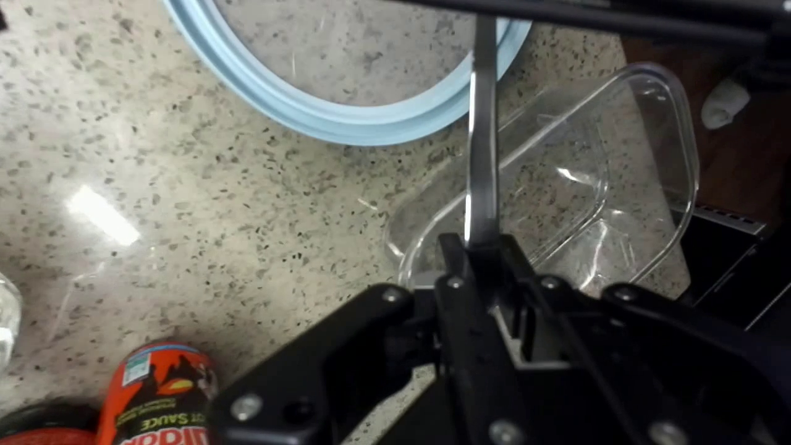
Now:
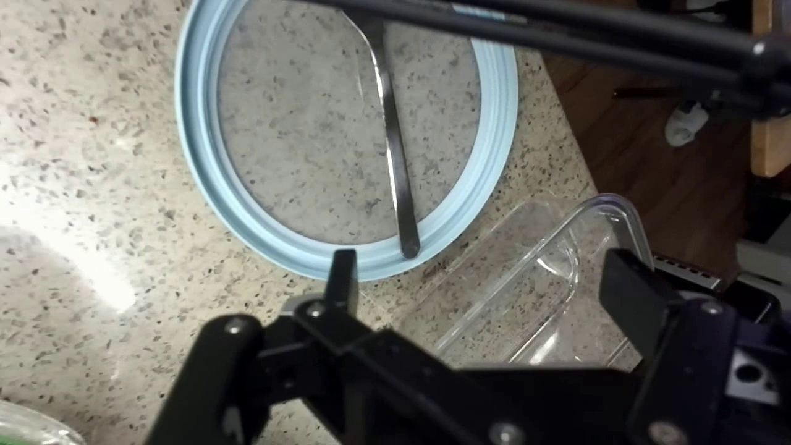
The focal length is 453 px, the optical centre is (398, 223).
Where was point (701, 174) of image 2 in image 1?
[736, 162]
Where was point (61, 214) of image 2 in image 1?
out of view
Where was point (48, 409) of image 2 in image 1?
out of view
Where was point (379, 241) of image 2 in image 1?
[378, 106]
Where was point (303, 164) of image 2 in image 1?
out of view
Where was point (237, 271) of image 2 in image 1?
[207, 113]
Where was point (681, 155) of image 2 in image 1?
[718, 136]
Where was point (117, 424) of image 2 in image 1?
[59, 280]
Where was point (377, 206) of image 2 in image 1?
[378, 61]
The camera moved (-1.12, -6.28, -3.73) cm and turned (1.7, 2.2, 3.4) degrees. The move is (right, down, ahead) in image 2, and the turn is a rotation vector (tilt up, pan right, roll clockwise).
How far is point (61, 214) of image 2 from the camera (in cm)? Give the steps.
Same point in image 1: out of view, so can't triangulate
Depth ≈ 19.6 cm
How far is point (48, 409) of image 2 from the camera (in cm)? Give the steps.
Same point in image 1: out of view, so can't triangulate
Depth ≈ 21.5 cm
